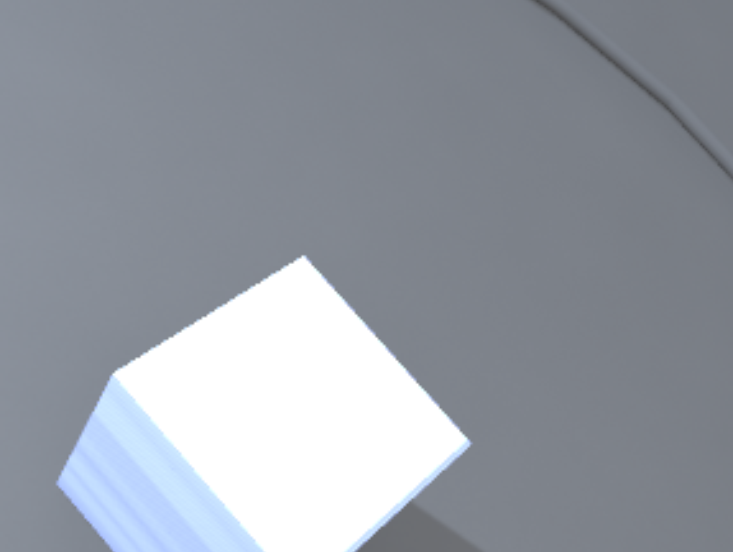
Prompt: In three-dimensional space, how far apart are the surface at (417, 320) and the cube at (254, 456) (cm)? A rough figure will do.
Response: 6 centimeters

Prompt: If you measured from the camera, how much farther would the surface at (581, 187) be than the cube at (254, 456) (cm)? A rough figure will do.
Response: 10 centimeters

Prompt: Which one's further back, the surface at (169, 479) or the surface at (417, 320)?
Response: the surface at (417, 320)

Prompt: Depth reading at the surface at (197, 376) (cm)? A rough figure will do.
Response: 11 centimeters

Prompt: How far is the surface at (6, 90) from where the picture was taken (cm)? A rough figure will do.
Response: 16 centimeters

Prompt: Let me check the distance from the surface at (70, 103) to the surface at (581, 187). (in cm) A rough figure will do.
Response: 9 centimeters

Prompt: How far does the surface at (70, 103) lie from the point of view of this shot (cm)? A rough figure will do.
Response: 16 centimeters

